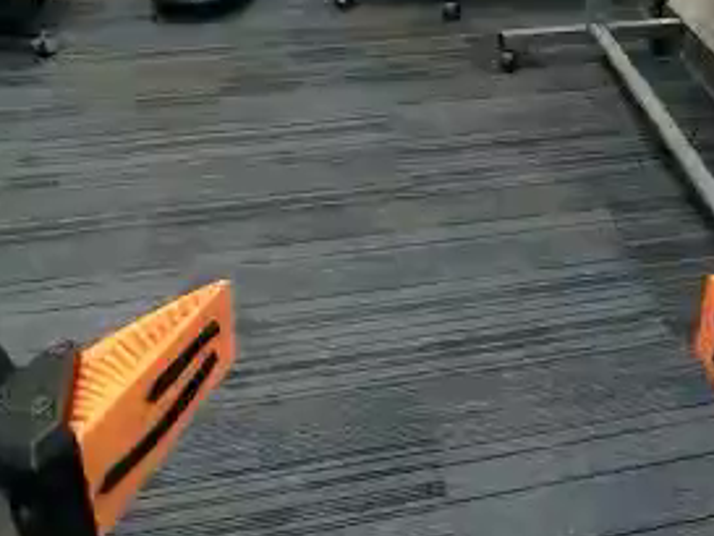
Which one is closer to the lens, the surface at (618, 77) or the surface at (409, 521), in this image?
A) the surface at (618, 77)
B) the surface at (409, 521)
-> B
Quick check: how far is the surface at (618, 77) from the surface at (409, 521)?
A) 1289 mm
B) 13614 mm
C) 2829 mm
D) 6206 mm
-> A
Of the two, the surface at (581, 116) and the surface at (545, 351), which is closest to the camera?
A) the surface at (581, 116)
B) the surface at (545, 351)
-> B
If I'm looking through this camera, how far away is the surface at (9, 82)?
A) 563 mm
B) 311 mm
C) 1848 mm
D) 1020 mm
-> C
